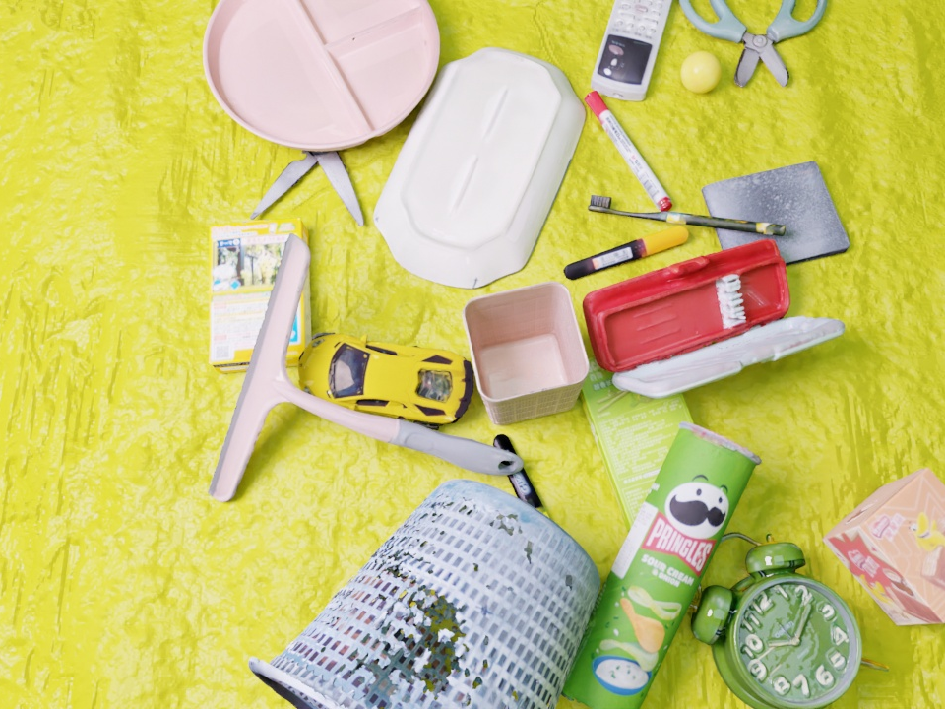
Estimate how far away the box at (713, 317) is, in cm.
76.7
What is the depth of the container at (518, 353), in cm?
77.0
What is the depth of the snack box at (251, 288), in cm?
83.1
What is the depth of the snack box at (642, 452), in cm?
79.5
